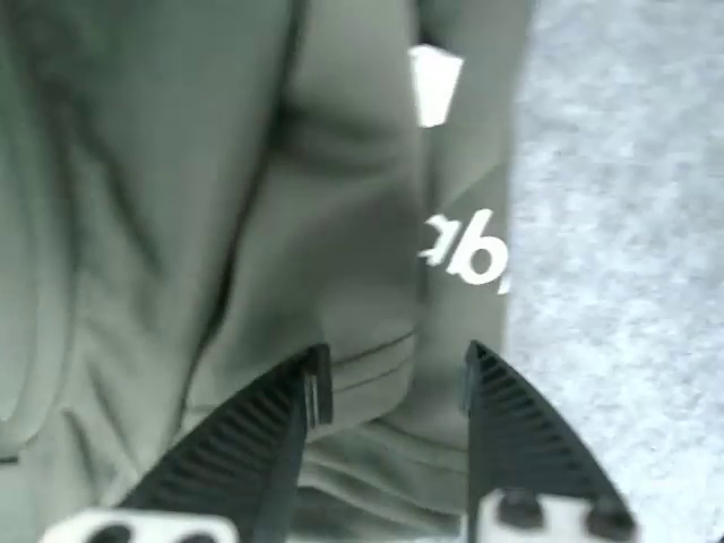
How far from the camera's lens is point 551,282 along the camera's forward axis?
0.505ft

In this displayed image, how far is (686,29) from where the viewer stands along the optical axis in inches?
4.94

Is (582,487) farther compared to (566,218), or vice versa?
(566,218)

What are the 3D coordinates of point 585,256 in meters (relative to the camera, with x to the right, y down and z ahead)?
(0.066, -0.005, 0.150)

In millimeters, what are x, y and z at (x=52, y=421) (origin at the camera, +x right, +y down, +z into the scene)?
(-88, 42, 146)

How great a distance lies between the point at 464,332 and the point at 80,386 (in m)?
0.108

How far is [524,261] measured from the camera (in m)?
0.151

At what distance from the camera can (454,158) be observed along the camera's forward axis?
12.6cm

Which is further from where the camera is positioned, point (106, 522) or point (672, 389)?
point (672, 389)

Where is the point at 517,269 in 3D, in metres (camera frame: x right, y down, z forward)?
(0.047, -0.001, 0.151)

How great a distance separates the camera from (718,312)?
159mm

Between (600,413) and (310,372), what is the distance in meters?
0.111

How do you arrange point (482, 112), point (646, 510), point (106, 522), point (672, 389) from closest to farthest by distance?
point (106, 522) < point (482, 112) < point (672, 389) < point (646, 510)

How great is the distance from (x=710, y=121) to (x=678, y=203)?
0.023 m

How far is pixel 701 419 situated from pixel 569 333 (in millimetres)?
63

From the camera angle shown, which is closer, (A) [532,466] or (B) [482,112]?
(A) [532,466]

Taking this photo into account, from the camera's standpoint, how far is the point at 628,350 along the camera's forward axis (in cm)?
16.4

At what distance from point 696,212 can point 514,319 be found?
2.31 inches

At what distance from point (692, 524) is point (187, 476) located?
0.672 feet

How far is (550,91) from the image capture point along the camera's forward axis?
0.131 meters

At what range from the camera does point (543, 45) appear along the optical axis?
0.127 m

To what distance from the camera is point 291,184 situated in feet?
0.400

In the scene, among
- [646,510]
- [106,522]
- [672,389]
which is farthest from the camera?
[646,510]
